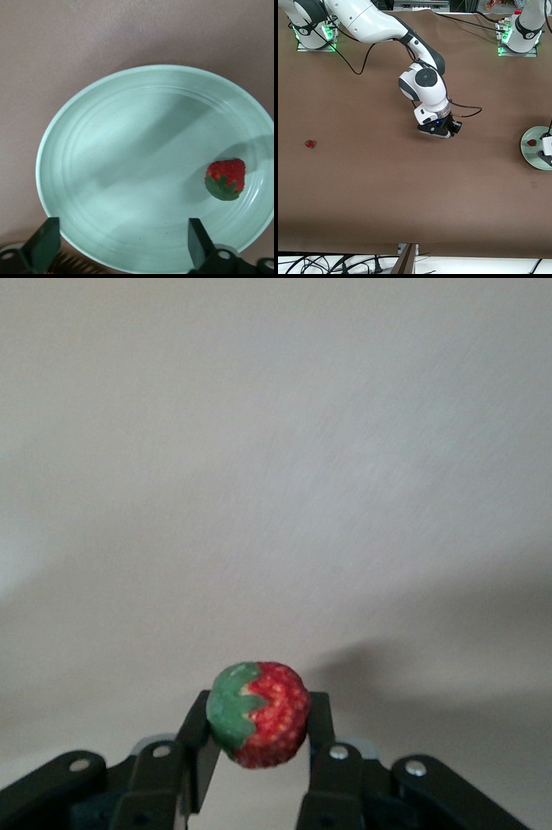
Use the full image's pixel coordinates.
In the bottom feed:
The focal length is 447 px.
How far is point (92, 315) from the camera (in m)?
0.235
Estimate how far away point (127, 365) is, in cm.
22.8
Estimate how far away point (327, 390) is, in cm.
19.2
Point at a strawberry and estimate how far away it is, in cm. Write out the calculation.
Position in the image: (259, 714)
Edge pixels: (259, 662), (259, 768)
Span in the image = 768 - 662 = 106 px
True span ≈ 3.1 cm
Depth = focal length * true span / span in the image = 447 * 3.1 / 106 = 13.1 cm
